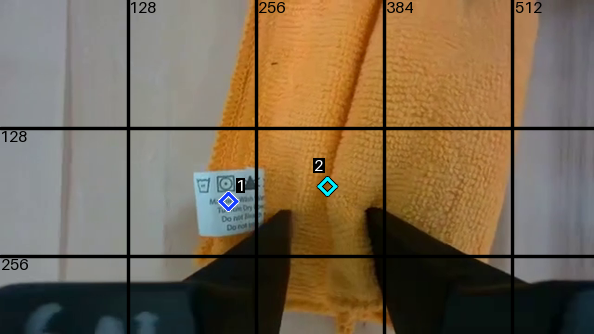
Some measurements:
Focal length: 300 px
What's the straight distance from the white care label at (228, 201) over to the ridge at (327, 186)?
37 millimeters.
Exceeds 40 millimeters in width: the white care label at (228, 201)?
No.
